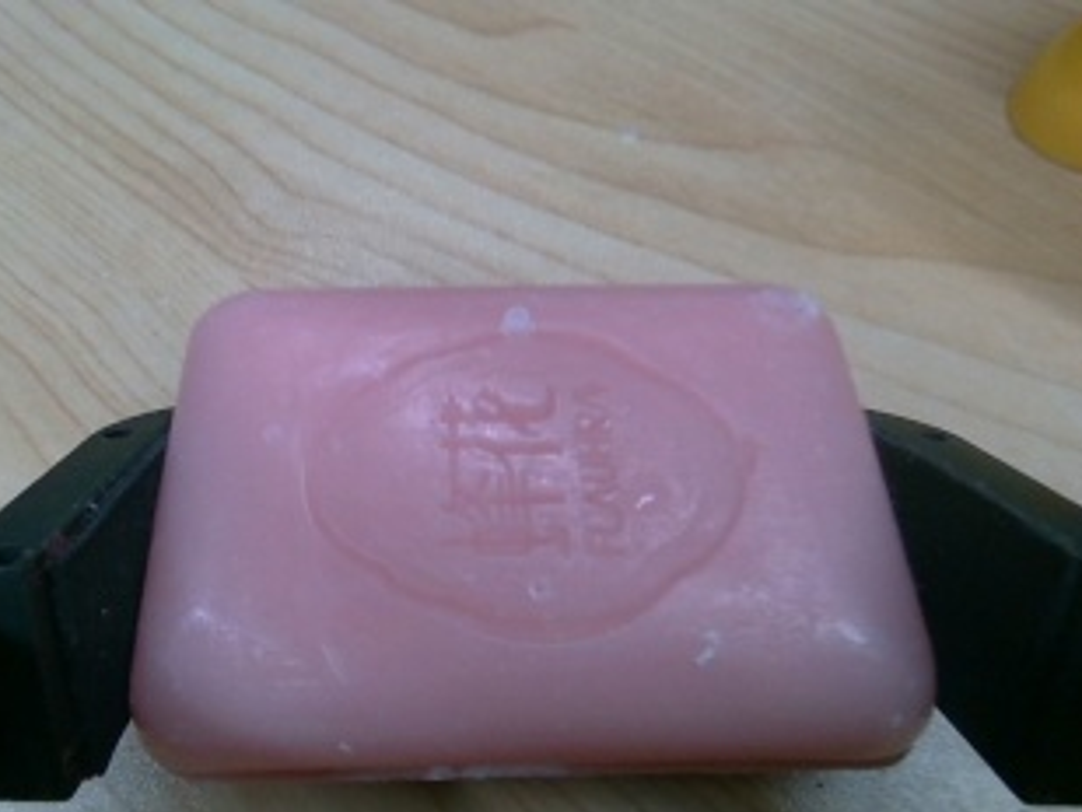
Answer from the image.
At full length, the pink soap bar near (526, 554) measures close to 7 cm.
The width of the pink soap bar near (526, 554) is 5 cm.
